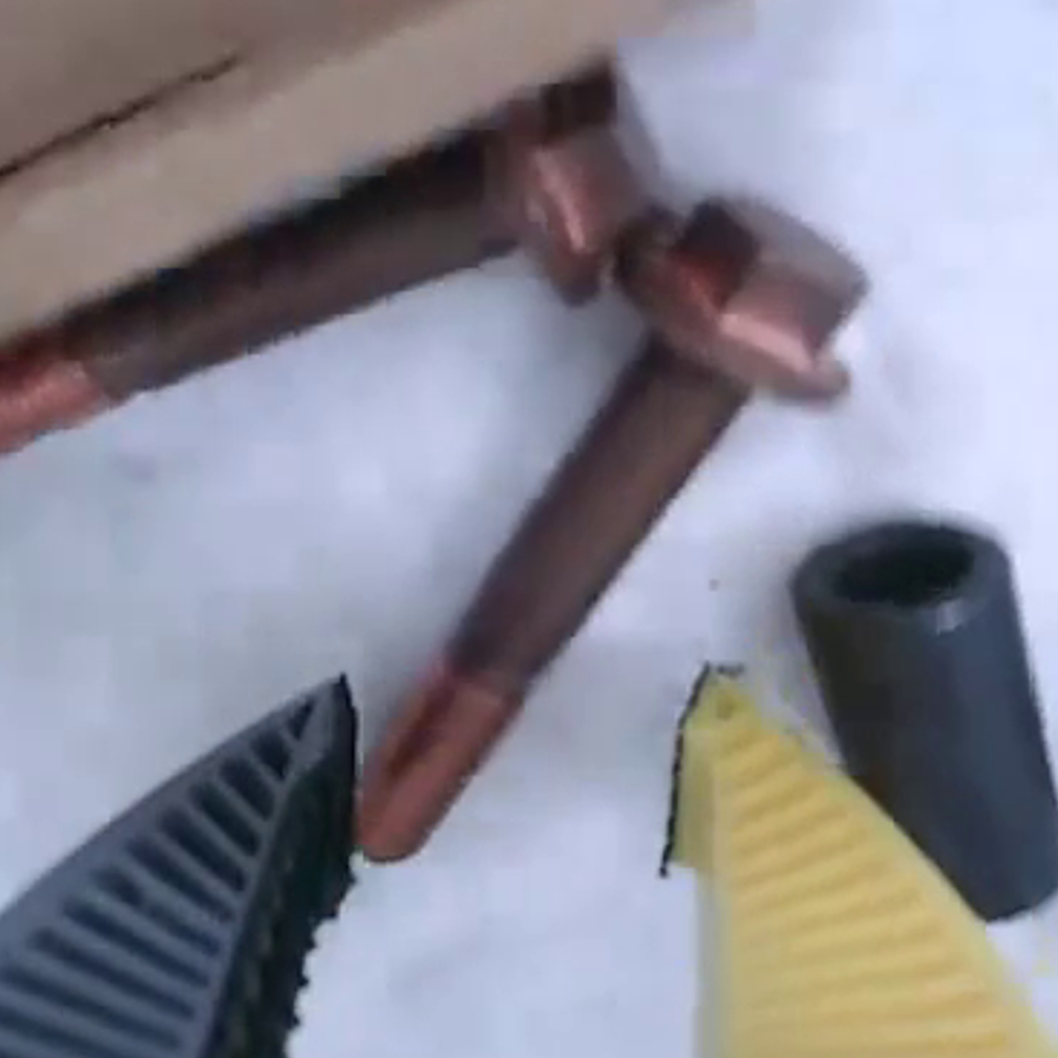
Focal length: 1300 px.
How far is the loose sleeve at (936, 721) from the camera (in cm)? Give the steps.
True span ≈ 1.9 cm
Opposite edges: (836, 743), (1036, 700)
Span in pixels = √((1036 − 836)² + (743 − 700)²) = 205 px
Depth = focal length × true span ÷ span in pixels = 1300 × 1.9 ÷ 205 = 12.0 cm
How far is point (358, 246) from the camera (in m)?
0.11
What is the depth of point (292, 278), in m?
0.12
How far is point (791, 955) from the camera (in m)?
0.09
